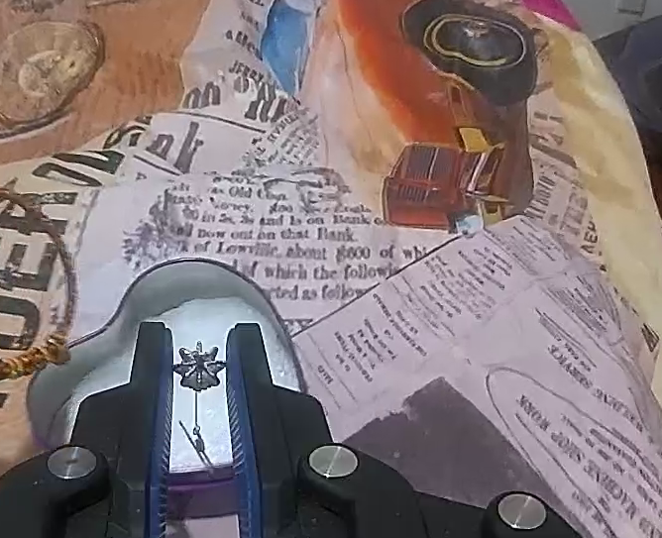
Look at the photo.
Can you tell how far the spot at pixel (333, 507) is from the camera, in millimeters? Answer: 78
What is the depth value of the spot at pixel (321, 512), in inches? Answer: 3.1
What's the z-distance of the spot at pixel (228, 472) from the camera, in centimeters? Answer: 18.1
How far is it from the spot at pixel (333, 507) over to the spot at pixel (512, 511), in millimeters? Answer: 24
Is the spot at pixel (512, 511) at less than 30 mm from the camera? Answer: Nope.
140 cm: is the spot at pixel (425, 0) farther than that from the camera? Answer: Nope.
